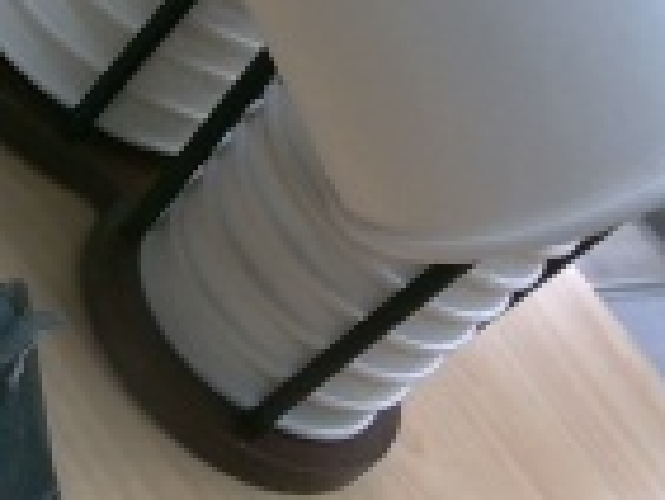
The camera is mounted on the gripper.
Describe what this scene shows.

White ridged pieces that look like stacked cups are held between black bars on a dark brown rounded base. A smooth, pale rounded object covers much of the upper right. The base rests on a light wood-look surface, and something ragged and blue-grey shows at the lower left.

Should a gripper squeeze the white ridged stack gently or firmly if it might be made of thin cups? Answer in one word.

Gently

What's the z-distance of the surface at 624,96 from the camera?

Approx. 12.1 centimetres.

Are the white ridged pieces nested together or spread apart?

nested together

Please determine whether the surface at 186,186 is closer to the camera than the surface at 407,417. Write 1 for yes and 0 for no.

1

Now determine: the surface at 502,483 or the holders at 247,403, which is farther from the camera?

The surface at 502,483.

